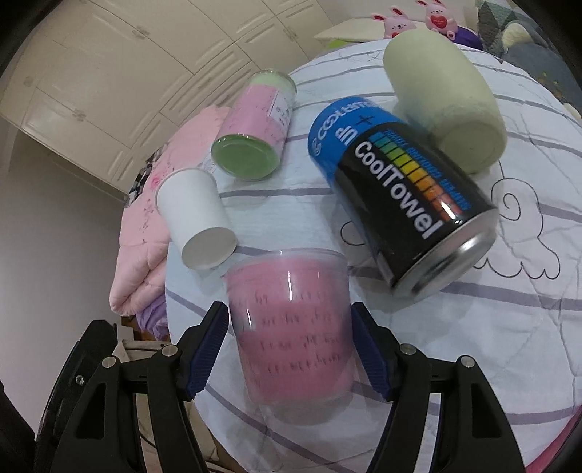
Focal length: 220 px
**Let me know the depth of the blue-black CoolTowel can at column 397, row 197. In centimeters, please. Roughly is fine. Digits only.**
8

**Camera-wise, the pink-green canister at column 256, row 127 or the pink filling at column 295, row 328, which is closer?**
pink filling

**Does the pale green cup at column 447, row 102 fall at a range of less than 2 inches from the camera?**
No

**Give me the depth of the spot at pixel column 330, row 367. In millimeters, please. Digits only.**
88

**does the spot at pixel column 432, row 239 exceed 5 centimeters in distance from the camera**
Yes

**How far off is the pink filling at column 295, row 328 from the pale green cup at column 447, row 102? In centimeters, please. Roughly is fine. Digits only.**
14

